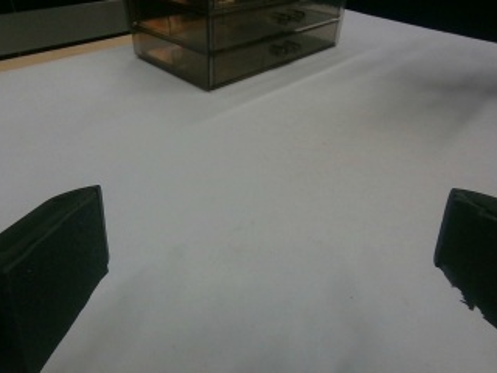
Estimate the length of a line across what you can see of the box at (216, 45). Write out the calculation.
Real span ~ 26.1 cm
Opposite edges: (134, 45), (336, 45)
Span in pixels = 336 - 134 = 202 px
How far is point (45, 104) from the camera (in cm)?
29.7
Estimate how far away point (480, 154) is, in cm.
26.6
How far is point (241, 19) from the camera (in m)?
0.32
